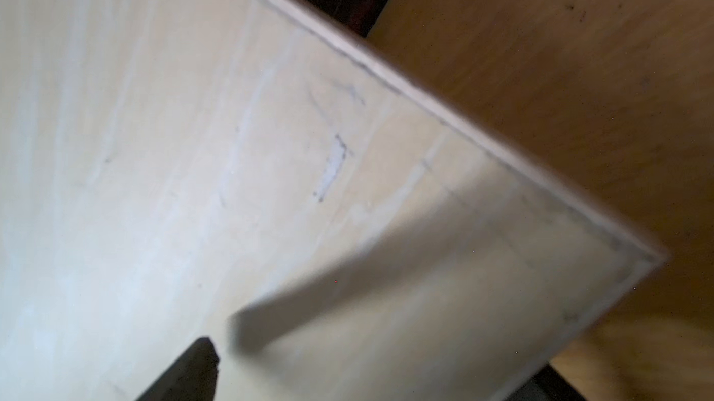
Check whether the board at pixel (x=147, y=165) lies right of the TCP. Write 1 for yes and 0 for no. 0
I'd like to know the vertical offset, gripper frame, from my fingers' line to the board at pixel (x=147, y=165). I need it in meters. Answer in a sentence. Looking through the wrist camera, the vertical separation between the gripper's forward line and the board at pixel (x=147, y=165) is 0.044 metres up.
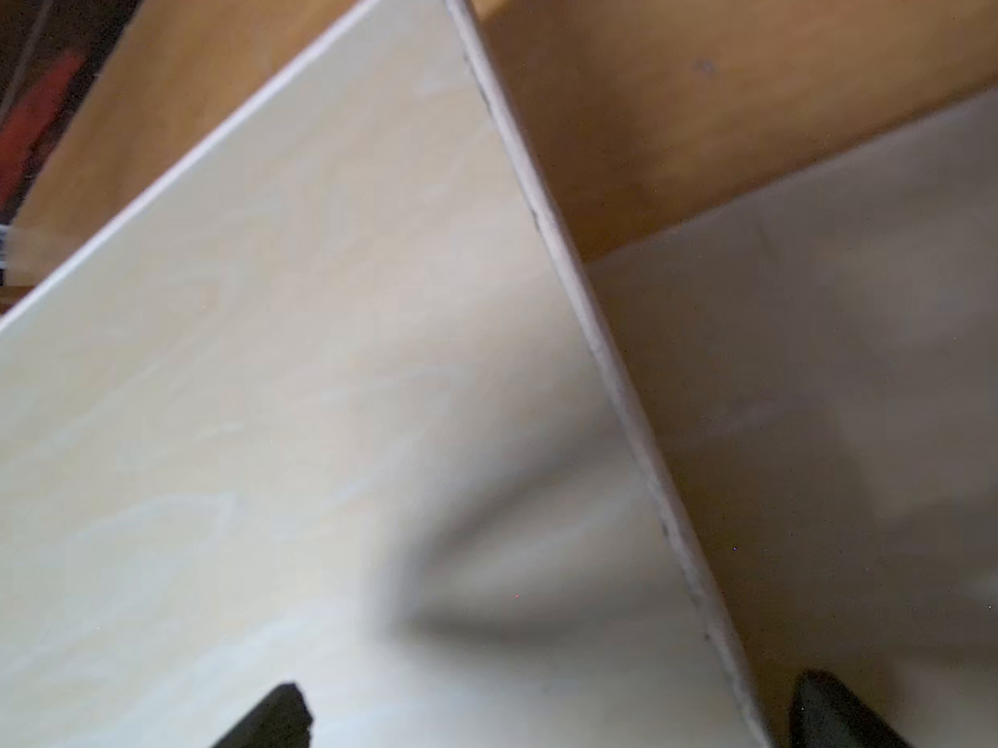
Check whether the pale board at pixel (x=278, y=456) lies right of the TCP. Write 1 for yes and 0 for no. 0
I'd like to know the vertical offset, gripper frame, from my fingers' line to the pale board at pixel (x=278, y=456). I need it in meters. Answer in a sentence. Looking through the wrist camera, the vertical separation between the gripper's forward line and the pale board at pixel (x=278, y=456) is 0.018 metres up.
